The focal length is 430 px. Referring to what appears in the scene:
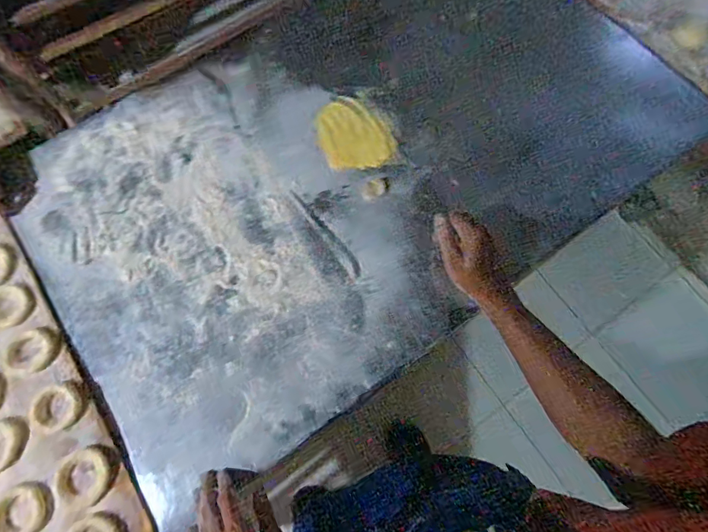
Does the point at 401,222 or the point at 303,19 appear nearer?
the point at 401,222

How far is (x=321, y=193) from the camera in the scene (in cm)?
66.1

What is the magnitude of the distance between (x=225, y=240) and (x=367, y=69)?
1.151 ft

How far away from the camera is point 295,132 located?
69.4cm

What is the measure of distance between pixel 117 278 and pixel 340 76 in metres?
0.469

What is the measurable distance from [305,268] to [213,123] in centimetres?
29.6

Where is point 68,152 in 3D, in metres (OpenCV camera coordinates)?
(-0.458, -0.183, 0.704)

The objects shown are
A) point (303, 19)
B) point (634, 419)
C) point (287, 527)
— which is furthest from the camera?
point (303, 19)

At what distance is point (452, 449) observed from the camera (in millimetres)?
537

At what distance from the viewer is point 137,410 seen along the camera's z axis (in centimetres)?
58.3

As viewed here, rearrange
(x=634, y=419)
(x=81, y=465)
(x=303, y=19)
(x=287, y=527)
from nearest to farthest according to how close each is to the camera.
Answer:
1. (x=634, y=419)
2. (x=287, y=527)
3. (x=81, y=465)
4. (x=303, y=19)

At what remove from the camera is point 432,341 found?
1.891 ft

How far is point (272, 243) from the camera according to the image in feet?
2.100

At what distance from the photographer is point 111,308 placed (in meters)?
0.624

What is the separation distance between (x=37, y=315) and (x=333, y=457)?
18.05 inches

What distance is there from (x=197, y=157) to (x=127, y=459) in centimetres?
44.2

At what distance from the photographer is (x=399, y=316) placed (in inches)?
23.43

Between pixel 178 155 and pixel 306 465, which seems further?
pixel 178 155

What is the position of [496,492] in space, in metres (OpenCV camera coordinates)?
(0.170, 0.269, 0.506)

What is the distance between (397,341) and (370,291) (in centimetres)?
8.0

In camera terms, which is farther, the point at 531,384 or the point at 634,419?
the point at 531,384

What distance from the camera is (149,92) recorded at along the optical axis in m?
0.737

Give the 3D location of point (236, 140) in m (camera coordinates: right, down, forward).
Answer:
(-0.189, -0.204, 0.696)
